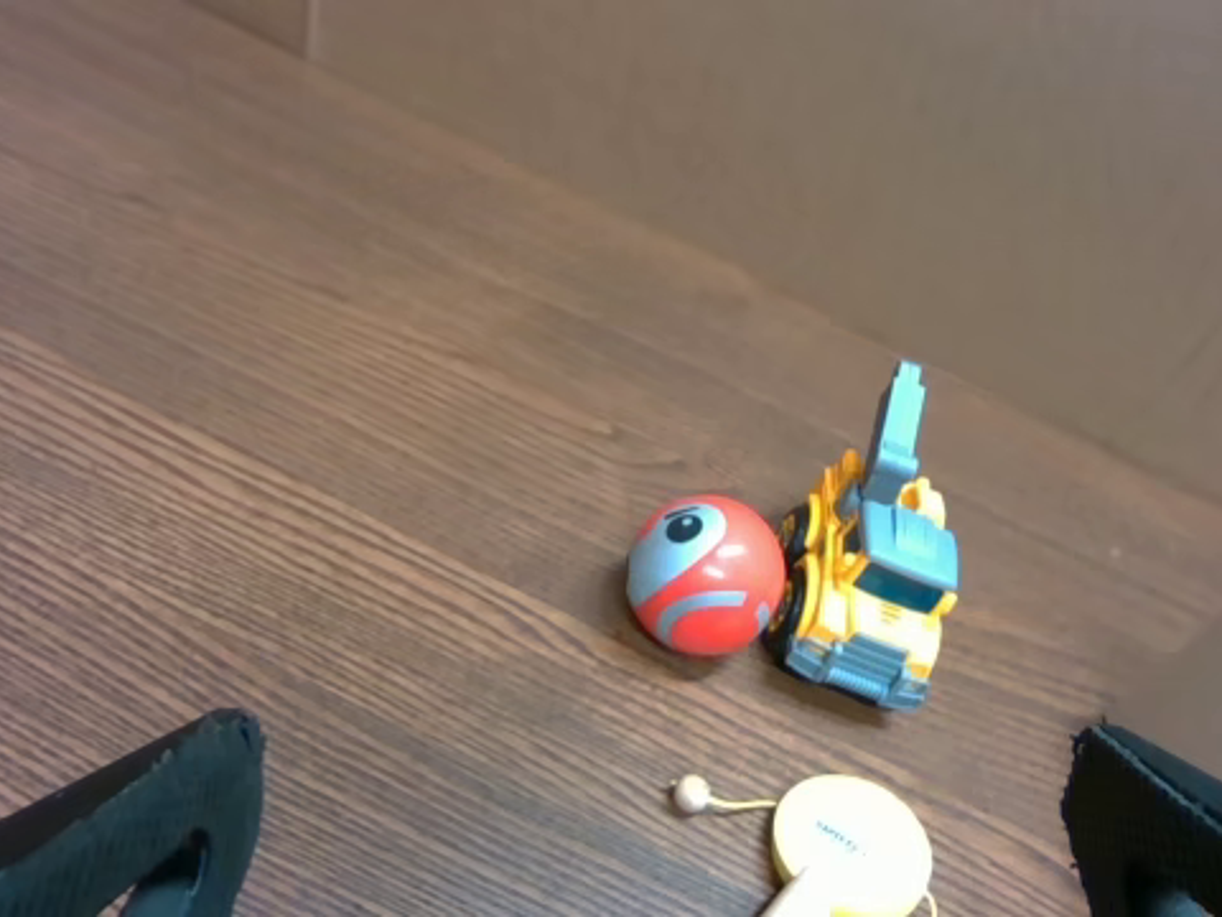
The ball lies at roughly 11.1 inches from the camera.
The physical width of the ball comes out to 2.2 inches.
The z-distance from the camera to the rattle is 10.4 inches.
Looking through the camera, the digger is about 11.9 inches away.
